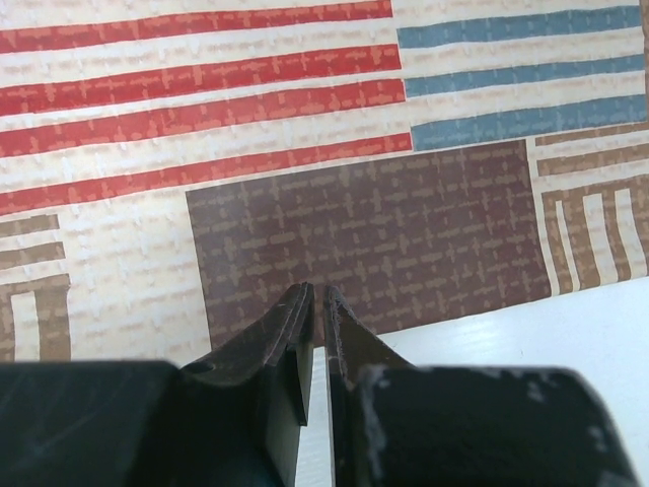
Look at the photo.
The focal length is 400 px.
Q1. What's the 3D distance the surface at (94, 230) to the surface at (459, 185)?
A1. 7.0 inches

Q2. please estimate depth for the surface at (98, 202)
A2. 7.1 inches

Q3. depth of the surface at (57, 136)
A3. 6.9 inches

Q4. Find the distance between the surface at (94, 230) and the camera.
A4. 7.1 inches

